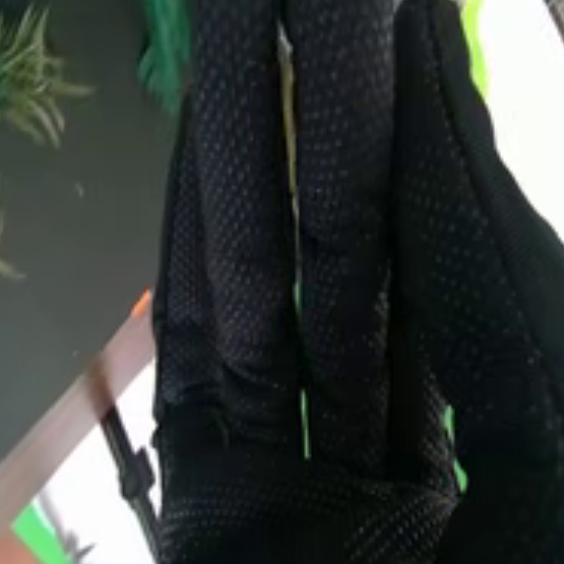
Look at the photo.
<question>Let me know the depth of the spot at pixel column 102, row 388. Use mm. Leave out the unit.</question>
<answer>367</answer>
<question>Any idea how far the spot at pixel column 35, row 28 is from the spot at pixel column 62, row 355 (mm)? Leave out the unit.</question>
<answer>137</answer>
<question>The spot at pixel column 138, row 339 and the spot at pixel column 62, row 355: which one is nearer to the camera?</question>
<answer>spot at pixel column 62, row 355</answer>
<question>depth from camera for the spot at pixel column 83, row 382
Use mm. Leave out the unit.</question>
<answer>320</answer>
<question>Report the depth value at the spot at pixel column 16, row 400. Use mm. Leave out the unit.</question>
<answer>253</answer>
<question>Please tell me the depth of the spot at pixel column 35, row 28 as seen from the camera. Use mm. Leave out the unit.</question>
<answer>176</answer>
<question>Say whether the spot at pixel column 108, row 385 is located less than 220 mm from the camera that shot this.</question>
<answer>no</answer>
